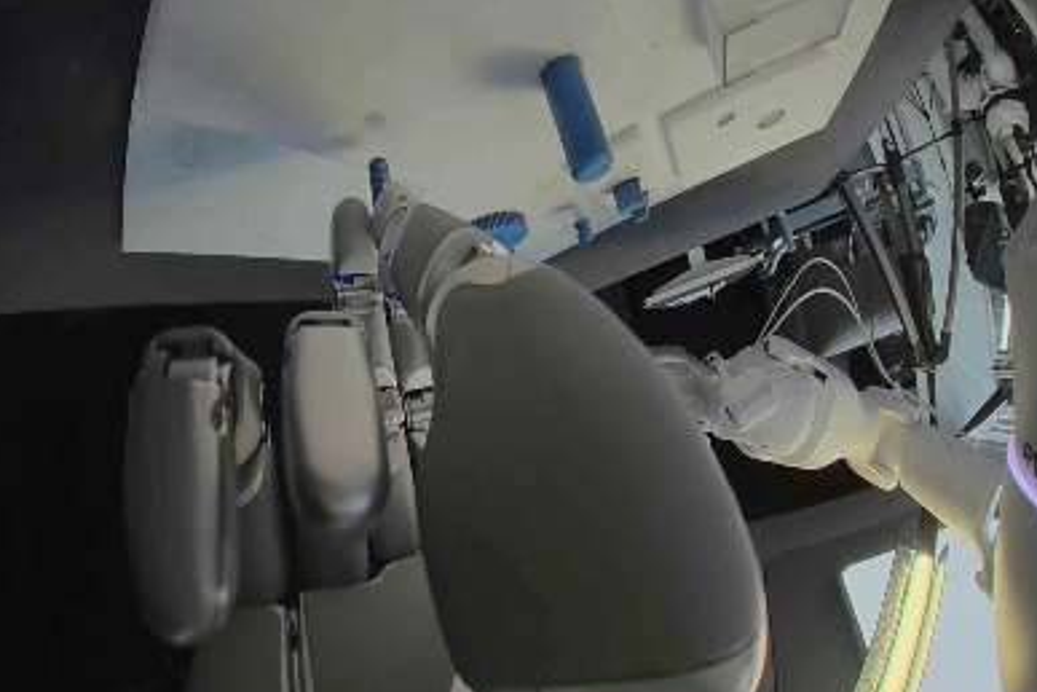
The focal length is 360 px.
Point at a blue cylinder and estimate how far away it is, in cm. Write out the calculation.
Position in the image: (580, 127)
Endpoints: (557, 61), (596, 178)
Size in pixels = √((596 − 557)² + (178 − 61)²) = 123 px
Physical size ≈ 4.0 cm
Distance = focal length × physical size ÷ size in pixels = 360 × 4.0 ÷ 123 = 11.7 cm
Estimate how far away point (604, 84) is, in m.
0.155
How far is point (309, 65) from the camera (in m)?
0.100
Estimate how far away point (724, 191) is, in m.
0.365
